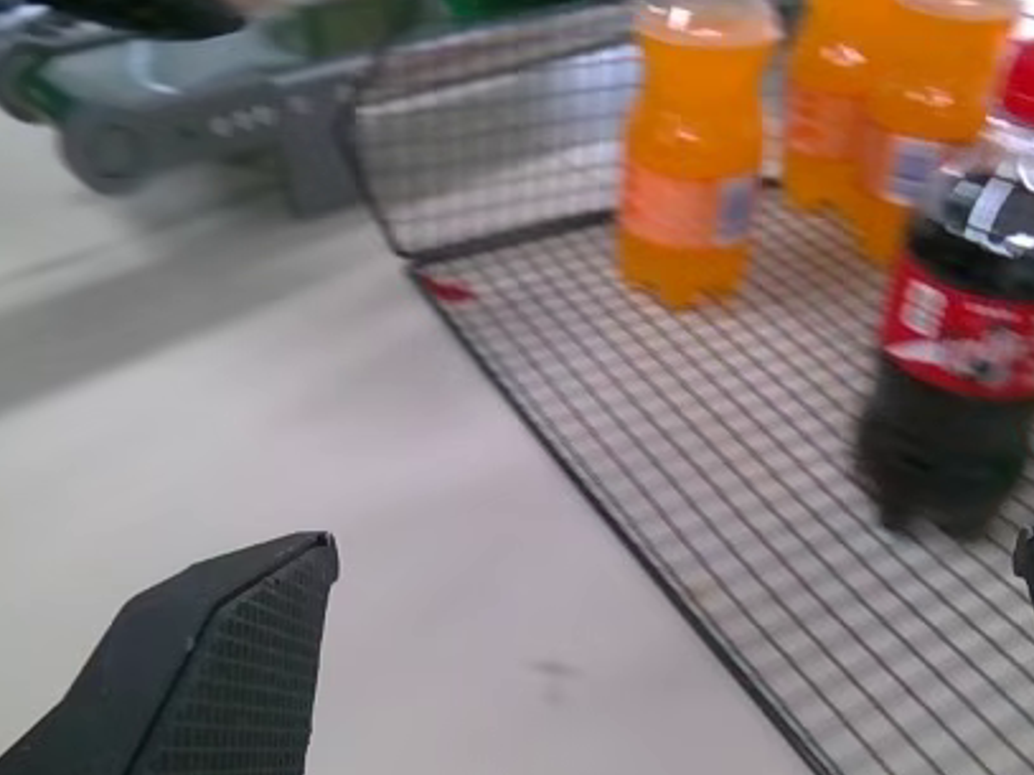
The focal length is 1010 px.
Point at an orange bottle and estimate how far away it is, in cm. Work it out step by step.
Position in the image: (710, 26)
Endpoints: (639, 99), (763, 111)
Apparent span = √((763 − 639)² + (111 − 99)²) = 125 px
Physical span ≈ 5.0 cm
Distance from the camera = focal length × physical span / apparent span = 1010 × 5.0 / 125 = 40.4 cm
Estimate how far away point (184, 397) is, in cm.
39.6
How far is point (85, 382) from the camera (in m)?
0.40
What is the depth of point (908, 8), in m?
0.42
